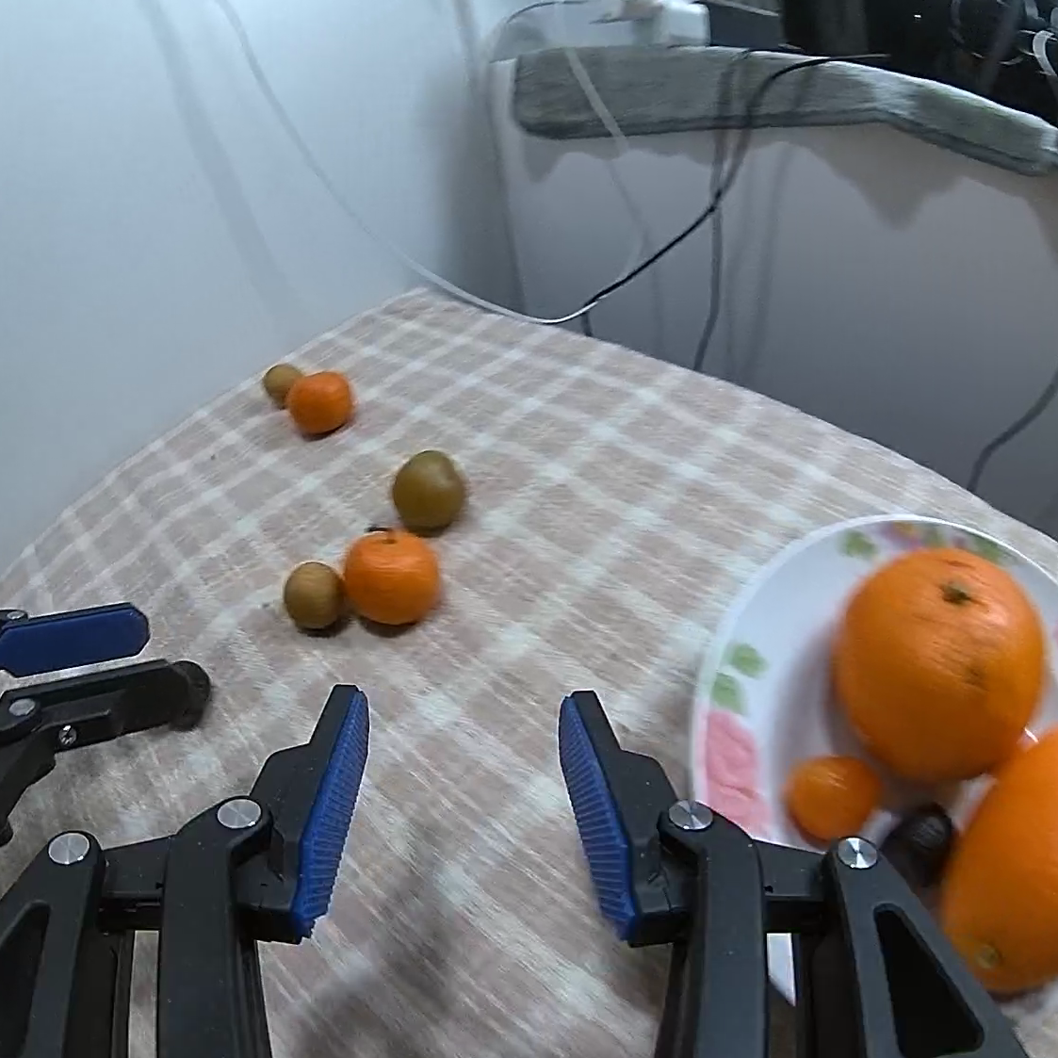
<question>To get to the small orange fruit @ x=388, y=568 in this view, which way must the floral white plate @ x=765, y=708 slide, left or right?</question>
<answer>Left.</answer>
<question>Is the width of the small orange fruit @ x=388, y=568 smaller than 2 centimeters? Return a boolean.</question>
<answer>False</answer>
